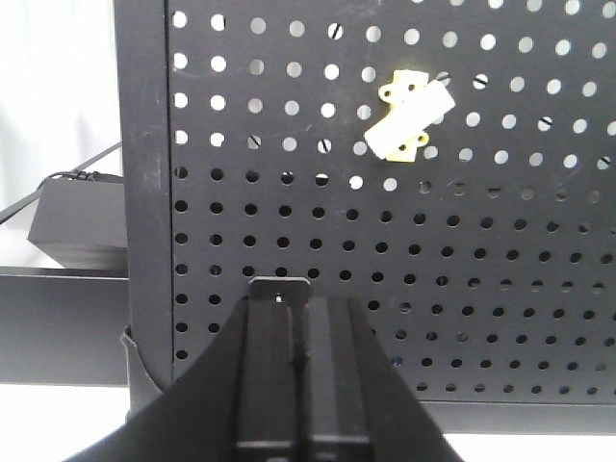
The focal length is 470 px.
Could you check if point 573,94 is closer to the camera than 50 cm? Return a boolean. true
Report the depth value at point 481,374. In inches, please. Around 9.9 in.
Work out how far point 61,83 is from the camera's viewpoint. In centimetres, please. It's roughly 87.8 cm from the lens.
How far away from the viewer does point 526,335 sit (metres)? Maybe 0.245 m.
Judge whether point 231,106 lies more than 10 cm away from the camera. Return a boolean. true
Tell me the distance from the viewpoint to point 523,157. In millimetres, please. Its depth is about 214 mm.
